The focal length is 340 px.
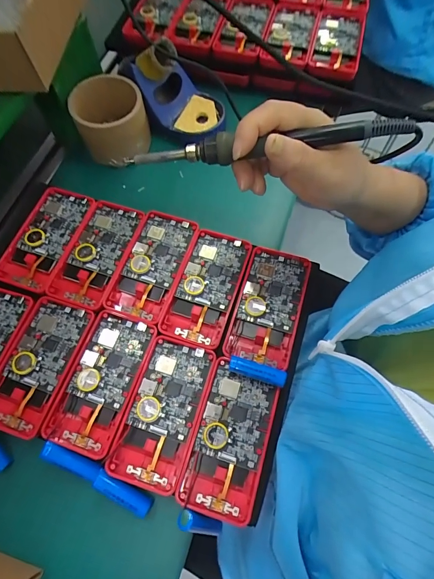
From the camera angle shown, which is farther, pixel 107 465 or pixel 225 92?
pixel 225 92

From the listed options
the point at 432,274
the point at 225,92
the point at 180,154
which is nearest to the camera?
the point at 432,274

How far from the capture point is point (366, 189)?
0.888 ft

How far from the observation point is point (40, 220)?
0.380 m

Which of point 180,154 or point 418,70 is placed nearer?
point 180,154

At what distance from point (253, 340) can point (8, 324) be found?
24.2 cm

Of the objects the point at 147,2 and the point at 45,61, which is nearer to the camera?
the point at 45,61

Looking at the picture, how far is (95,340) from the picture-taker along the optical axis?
32.5 cm

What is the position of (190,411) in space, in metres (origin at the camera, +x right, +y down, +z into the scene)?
(-0.023, 0.108, 0.298)

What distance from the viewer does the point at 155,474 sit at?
0.284 m

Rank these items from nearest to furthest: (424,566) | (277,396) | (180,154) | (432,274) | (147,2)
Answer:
(424,566) < (432,274) < (180,154) < (277,396) < (147,2)

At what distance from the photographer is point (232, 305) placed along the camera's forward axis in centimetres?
33.5

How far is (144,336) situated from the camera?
0.326 meters

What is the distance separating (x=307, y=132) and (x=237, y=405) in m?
0.228

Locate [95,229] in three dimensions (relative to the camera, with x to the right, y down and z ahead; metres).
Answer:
(-0.135, -0.066, 0.373)

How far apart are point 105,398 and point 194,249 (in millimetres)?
171

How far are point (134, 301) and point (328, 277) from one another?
0.381 m

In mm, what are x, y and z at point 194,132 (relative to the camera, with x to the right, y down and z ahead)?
(-29, -199, 429)

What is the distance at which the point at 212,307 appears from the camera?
0.336 meters

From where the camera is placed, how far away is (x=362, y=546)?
0.174m

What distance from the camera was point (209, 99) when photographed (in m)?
0.443

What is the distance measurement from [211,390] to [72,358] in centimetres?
13.6

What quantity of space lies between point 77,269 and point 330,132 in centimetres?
27.2
